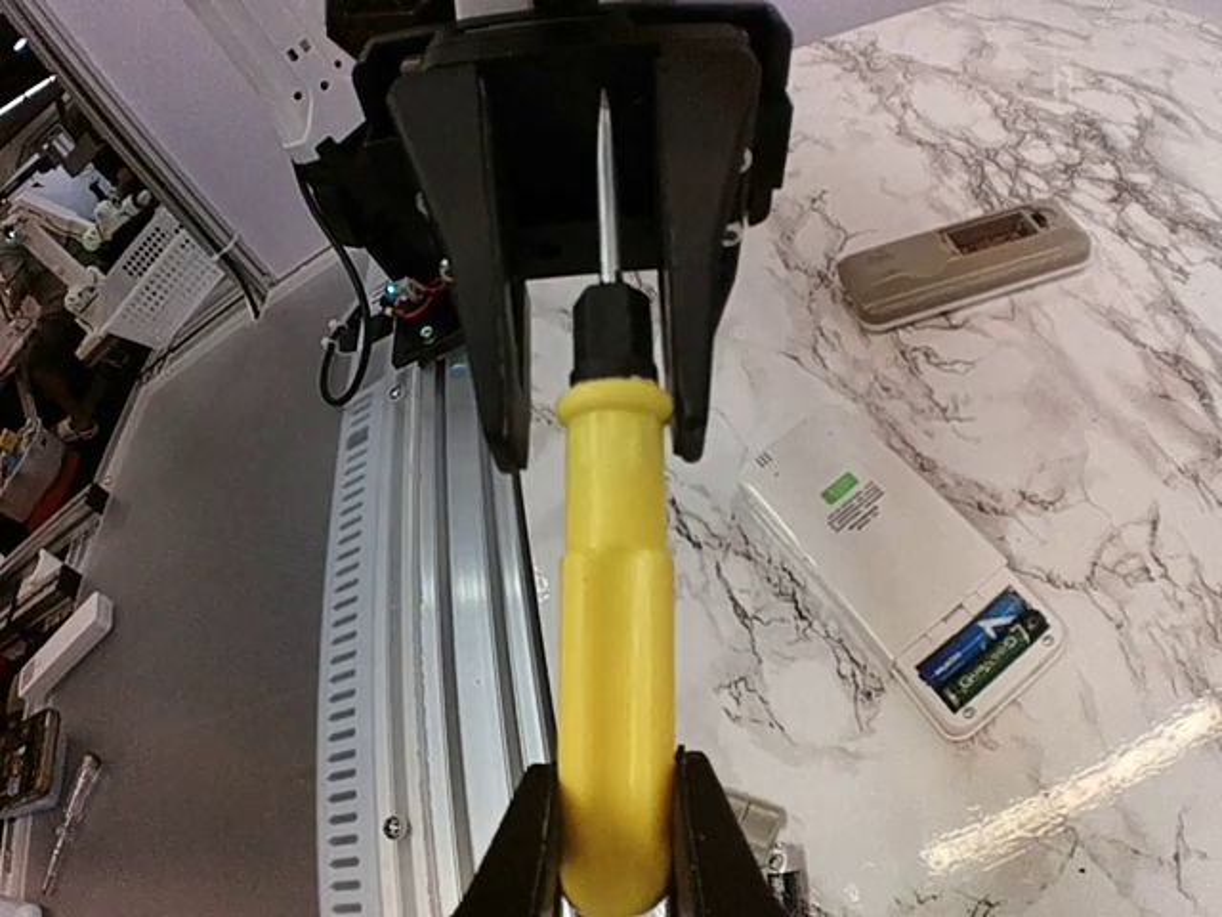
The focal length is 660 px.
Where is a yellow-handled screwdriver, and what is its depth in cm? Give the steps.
Location: (615, 631)
Edges: (567, 504), (664, 504)
Apparent size = 664 - 567 = 97 px
True size ≈ 1.4 cm
Distance = focal length · true size / apparent size = 660 · 1.4 / 97 = 9.5 cm
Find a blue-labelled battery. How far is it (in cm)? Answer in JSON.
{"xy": [982, 640], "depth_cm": 18.5}
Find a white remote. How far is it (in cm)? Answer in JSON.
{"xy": [869, 535], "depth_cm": 22.0}
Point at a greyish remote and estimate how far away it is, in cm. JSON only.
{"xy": [965, 268], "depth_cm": 26.8}
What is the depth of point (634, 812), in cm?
7.9
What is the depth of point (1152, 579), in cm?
17.5
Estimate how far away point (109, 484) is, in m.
0.60
